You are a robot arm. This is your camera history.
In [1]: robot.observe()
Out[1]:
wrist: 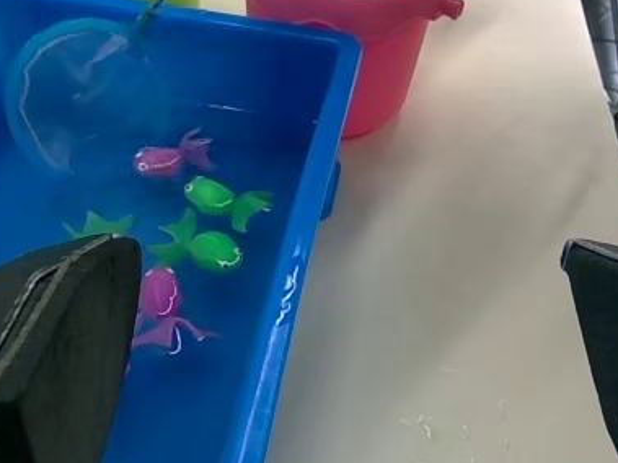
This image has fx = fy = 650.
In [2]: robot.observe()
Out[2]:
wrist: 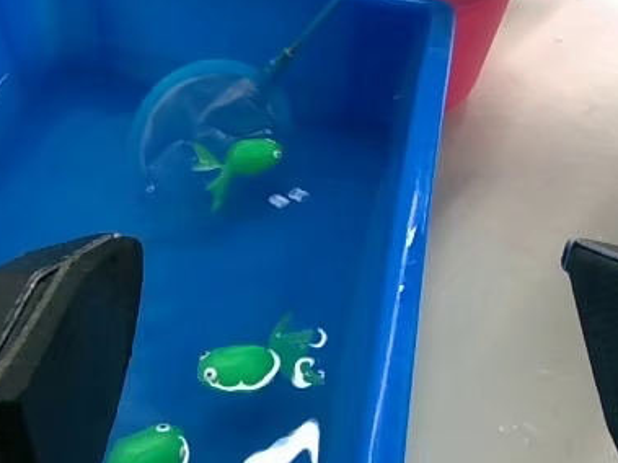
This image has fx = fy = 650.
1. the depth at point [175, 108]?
approximately 9.2 in
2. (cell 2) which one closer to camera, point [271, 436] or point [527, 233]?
point [271, 436]
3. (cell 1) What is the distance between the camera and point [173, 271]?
approximately 9.4 in
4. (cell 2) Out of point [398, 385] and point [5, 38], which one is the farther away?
point [5, 38]
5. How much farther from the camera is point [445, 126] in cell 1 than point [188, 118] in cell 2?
4.3 in
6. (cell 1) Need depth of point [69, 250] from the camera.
approximately 3.1 in
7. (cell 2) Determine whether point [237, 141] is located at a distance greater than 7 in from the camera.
yep
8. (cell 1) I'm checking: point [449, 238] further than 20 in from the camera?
nope
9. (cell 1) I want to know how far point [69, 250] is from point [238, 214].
approximately 7.2 in
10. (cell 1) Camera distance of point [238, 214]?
approximately 10.4 in
